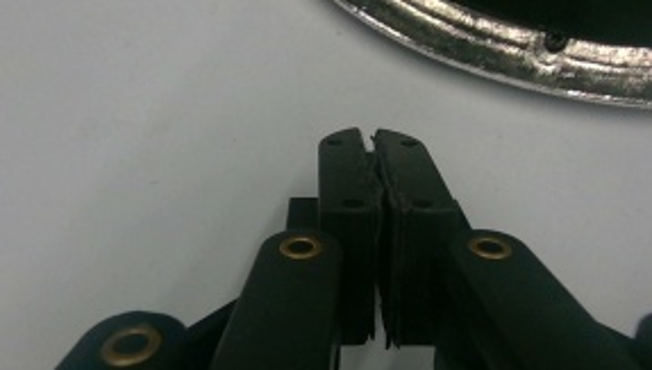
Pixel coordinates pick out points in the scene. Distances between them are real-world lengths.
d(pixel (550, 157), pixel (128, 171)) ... 0.103 m.
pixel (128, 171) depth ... 0.122 m.
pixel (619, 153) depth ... 0.119 m.
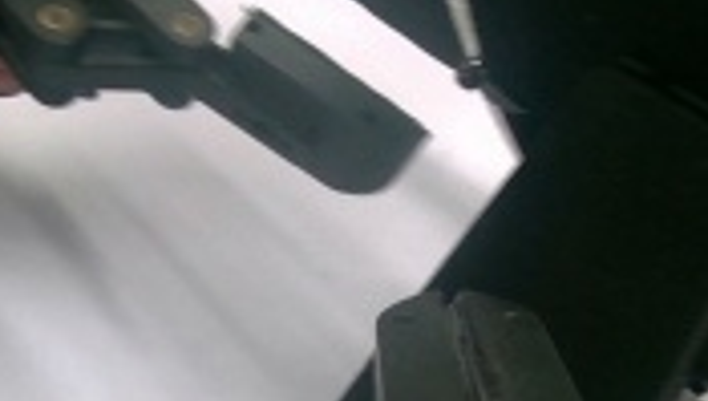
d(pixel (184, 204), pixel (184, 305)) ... 0.046 m.
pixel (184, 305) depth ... 0.250 m.
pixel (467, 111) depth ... 0.321 m.
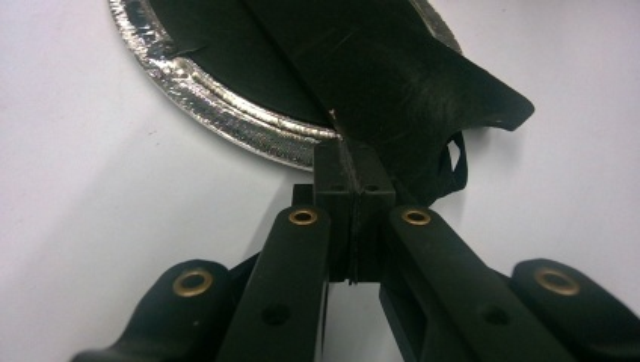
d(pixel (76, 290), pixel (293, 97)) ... 0.085 m.
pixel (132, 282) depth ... 0.091 m.
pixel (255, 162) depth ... 0.105 m.
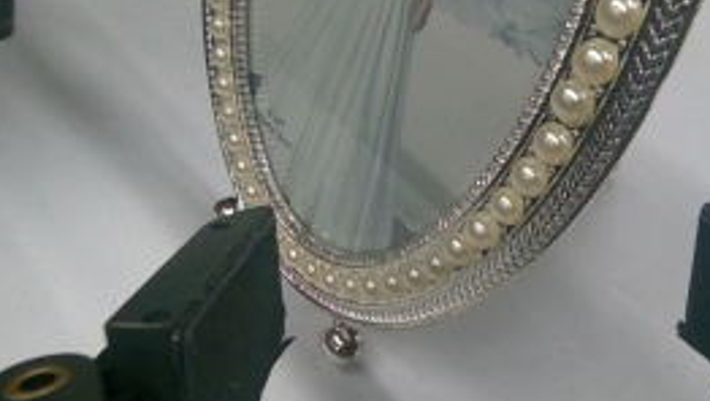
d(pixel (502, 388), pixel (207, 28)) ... 0.129 m.
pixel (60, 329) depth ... 0.172 m.
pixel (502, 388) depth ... 0.157 m.
